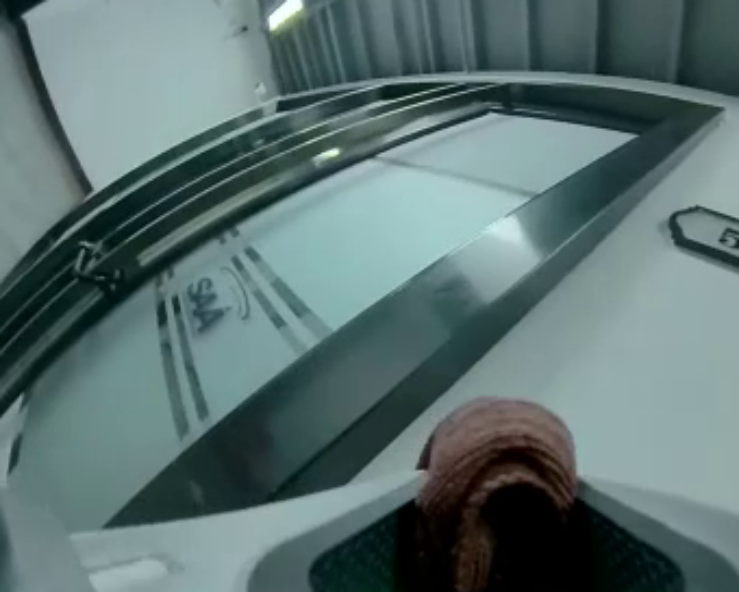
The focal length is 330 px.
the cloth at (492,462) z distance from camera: 8.1 centimetres
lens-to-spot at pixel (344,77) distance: 362.4 centimetres
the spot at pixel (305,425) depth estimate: 20.5 centimetres
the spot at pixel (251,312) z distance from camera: 51.0 centimetres
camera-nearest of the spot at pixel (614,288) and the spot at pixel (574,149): the spot at pixel (614,288)
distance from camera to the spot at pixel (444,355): 21.6 centimetres
